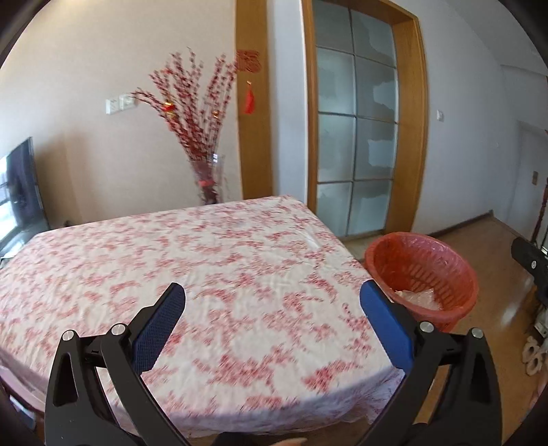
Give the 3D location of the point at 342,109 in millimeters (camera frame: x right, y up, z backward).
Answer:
(494, 808, -1301)

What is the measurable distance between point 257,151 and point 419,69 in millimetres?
1431

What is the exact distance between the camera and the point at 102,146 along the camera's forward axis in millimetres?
779

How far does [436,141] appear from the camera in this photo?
127.0 cm

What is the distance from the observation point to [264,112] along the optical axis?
36.38 inches

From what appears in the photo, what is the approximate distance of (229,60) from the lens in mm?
771

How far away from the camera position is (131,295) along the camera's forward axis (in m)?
0.290

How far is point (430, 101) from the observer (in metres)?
1.098

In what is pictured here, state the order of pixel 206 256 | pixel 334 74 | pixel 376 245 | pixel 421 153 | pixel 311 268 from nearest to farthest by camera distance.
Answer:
pixel 311 268, pixel 206 256, pixel 376 245, pixel 334 74, pixel 421 153

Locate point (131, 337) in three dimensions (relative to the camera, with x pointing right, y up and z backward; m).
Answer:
(-0.056, -0.045, -0.060)

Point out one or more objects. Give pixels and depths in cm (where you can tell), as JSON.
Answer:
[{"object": "table", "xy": [103, 247], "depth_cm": 42.4}, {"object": "dark screen", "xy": [21, 185]}]

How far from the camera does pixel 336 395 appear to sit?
17.1 centimetres

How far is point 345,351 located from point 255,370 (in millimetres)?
110

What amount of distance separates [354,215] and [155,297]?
169.7cm

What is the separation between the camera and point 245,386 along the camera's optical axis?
17.9cm

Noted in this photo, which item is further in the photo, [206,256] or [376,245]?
[376,245]

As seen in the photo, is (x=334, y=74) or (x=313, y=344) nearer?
(x=313, y=344)

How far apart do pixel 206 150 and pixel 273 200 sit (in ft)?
0.948
